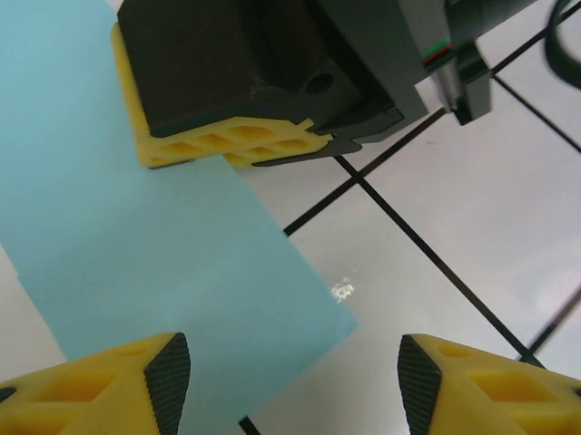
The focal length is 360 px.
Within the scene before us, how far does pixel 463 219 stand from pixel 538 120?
0.075m

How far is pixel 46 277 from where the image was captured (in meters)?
0.141

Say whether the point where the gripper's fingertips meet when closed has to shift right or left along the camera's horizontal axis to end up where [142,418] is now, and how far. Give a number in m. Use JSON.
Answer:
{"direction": "left", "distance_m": 0.030}

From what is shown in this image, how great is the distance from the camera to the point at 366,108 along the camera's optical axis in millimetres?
86

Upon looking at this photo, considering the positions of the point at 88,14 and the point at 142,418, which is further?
the point at 88,14

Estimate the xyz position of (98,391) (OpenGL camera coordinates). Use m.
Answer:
(-0.039, -0.035, -0.073)

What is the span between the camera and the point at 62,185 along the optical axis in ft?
0.505

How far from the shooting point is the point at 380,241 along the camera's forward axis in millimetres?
155

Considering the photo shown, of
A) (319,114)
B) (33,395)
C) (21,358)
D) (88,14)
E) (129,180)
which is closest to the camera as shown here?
(33,395)

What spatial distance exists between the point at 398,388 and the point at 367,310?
0.031 meters

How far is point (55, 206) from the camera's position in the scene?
15.1cm

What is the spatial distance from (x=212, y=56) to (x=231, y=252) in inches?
3.48

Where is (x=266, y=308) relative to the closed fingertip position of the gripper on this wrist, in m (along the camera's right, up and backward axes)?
(-0.010, -0.001, -0.049)

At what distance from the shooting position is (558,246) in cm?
16.0

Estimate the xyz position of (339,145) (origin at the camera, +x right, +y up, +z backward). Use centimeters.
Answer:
(1.5, 2.2, -10.7)

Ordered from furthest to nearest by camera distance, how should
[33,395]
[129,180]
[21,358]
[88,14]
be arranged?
[88,14]
[129,180]
[21,358]
[33,395]

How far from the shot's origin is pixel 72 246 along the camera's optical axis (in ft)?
0.478

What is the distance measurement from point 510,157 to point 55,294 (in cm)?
21.1

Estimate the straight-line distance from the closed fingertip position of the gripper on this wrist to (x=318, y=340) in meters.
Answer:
0.049

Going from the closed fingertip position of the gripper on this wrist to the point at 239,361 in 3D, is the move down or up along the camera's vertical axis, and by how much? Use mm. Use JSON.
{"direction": "down", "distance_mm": 19}

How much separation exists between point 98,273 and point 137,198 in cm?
3.4

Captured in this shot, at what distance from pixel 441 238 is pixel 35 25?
0.737 feet

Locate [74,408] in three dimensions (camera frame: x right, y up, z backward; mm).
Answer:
(-36, -32, -60)

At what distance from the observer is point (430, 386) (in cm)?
7.5

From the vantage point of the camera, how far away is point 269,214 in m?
0.156

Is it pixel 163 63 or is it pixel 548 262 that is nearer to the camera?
pixel 163 63

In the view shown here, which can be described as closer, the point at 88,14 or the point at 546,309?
the point at 546,309
